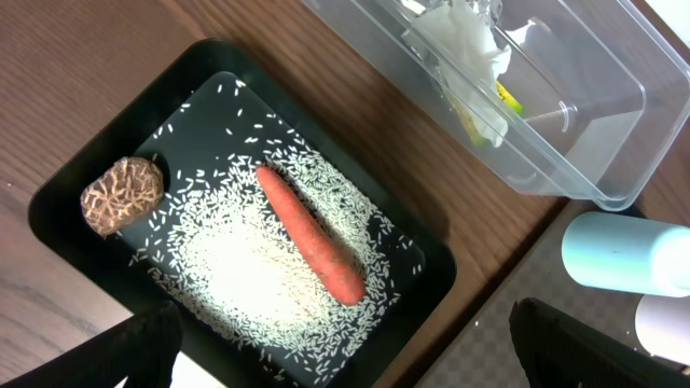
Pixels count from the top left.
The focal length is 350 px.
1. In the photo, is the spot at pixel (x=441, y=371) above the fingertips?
No.
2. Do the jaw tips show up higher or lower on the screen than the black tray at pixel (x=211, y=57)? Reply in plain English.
In the camera image, the jaw tips appear lower than the black tray at pixel (x=211, y=57).
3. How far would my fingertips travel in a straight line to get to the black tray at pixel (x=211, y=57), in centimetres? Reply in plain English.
Measured at the fingertips, my distance to the black tray at pixel (x=211, y=57) is 25 centimetres.
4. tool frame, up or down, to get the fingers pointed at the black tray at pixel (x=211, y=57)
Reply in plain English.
To aim directly at the black tray at pixel (x=211, y=57), the end effector must shift, in its own frame, up.
